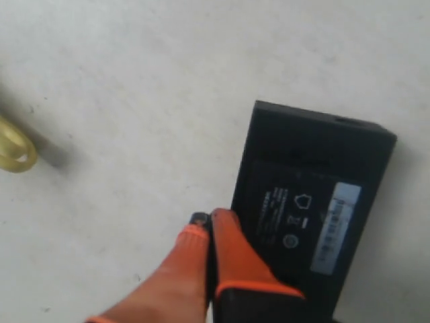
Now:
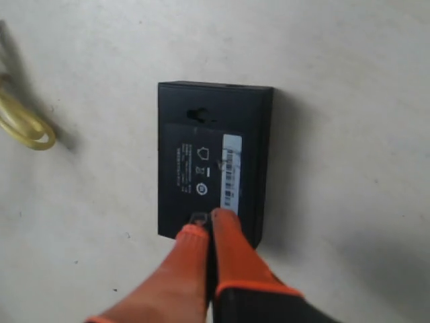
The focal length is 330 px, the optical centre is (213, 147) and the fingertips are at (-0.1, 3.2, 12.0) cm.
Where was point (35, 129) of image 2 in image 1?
[16, 144]
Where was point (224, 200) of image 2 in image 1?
[319, 255]
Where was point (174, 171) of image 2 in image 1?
[255, 219]
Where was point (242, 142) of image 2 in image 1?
[359, 193]
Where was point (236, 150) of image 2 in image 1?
[349, 201]
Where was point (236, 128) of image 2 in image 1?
[354, 177]
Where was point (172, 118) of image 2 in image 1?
[266, 155]
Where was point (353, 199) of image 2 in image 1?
out of view
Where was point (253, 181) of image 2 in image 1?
[359, 235]
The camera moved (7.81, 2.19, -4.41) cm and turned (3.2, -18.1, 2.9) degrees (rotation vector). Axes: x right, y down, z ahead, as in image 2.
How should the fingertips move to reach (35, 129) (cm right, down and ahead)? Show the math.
Match in image 1: (16, 144)
Lens distortion: small
With the camera's turn undone = (16, 144) rotated by (-3.2, 18.1, -2.9) degrees = (139, 168)
Disparity in x = 139 − 35 = 104 px
Pixels from centre = 139 − 213 = -74 px
Depth = (focal length × move right − pixels from centre × move ahead) ÷ disparity = (330 × 7.81 − (-74) × (-4.41)) ÷ 104 = (2577.3 − 326.34) ÷ 104 = 2250.96 ÷ 104 = 21.6 cm
Right of the camera ≈ -11.5 cm
Down from the camera ≈ -1.2 cm
Offset = (right, down, depth) − fingertips = (-11.5, -1.2, 21.6) − (-0.1, 3.2, 12.0) = (-11.4, -4.4, 9.6) cm
Between the fingers? no
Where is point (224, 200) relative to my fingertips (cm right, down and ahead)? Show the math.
Match in image 1: (319, 255)
Lens distortion: small
With the camera's turn undone = (319, 255) rotated by (-3.2, 18.1, -2.9) degrees = (464, 288)
Disparity in x = 464 − 224 = 240 px
Pixels from centre = 464 − 213 = 251 px
Depth = (focal length × move right − pixels from centre × move ahead) ÷ disparity = (330 × 7.81 − 251 × (-4.41)) ÷ 240 = (2577.3 − (-1106.91)) ÷ 240 = 3684.21 ÷ 240 = 15.4 cm
Right of the camera = (x − centre x) × depth ÷ focal length = (224 − 213) × 15.4 ÷ 330 = 0.5 cm
Down from the camera = (y − centre y) × depth ÷ focal length = (200 − 147) × 15.4 ÷ 330 = 2.5 cm
Offset = (right, down, depth) − fingertips = (0.5, 2.5, 15.4) − (-0.1, 3.2, 12.0) = (0.6, -0.7, 3.4) cm
Between the fingers? no
